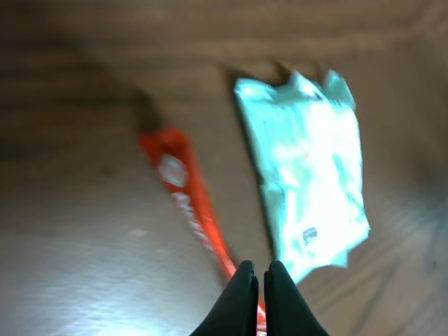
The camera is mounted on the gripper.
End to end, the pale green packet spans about 13.1 cm.
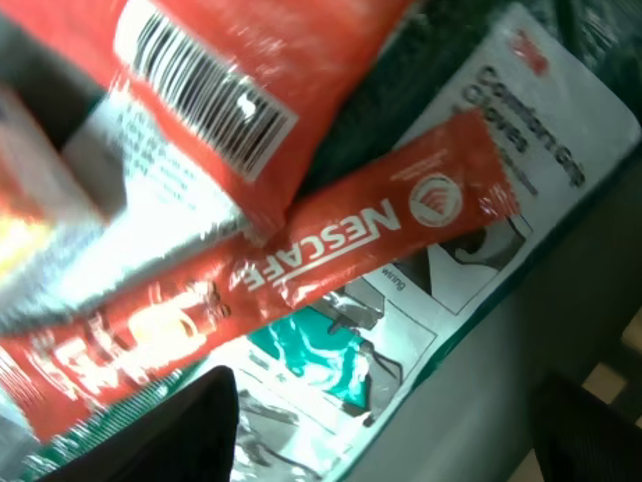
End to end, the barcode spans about 4.4 cm.
